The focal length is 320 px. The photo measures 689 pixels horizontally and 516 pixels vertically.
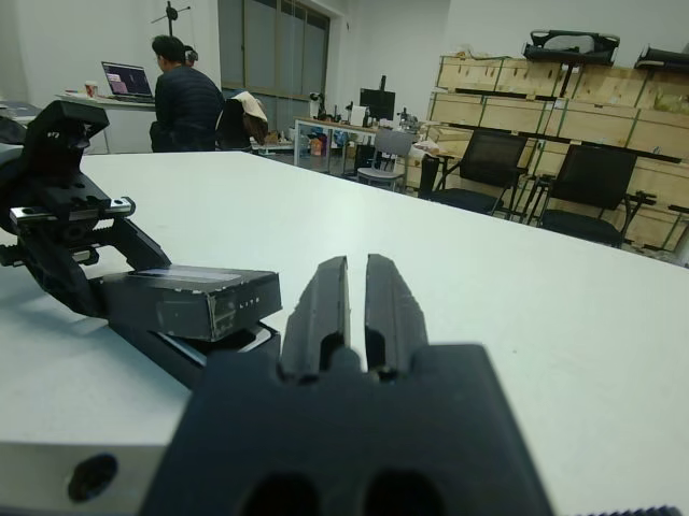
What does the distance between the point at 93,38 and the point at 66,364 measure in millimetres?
4102

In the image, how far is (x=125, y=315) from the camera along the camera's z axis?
0.191 metres

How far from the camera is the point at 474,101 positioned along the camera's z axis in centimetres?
285.7

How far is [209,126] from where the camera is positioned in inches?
86.20

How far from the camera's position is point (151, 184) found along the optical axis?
0.519m

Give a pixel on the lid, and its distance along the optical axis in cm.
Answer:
(194, 299), 16.1 cm

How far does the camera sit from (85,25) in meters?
2.735

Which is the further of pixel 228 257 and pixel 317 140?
pixel 317 140

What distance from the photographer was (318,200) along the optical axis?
22.14 inches

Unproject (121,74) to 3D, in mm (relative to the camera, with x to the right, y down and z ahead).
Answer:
(-1950, -1675, 2604)

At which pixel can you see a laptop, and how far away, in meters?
[126,81], 2.644 meters

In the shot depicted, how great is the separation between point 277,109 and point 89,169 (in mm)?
4668

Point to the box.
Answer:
(206, 360)

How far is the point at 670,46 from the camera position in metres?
2.071

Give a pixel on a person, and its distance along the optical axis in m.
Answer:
(183, 103), 2.061 m

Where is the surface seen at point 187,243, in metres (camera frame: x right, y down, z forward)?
(-0.181, -0.035, 0.344)

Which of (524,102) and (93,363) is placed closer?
(93,363)

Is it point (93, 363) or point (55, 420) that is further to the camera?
point (93, 363)

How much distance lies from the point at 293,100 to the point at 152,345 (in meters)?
5.314

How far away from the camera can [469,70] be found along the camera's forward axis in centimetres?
284.5

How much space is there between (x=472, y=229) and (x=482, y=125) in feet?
9.231
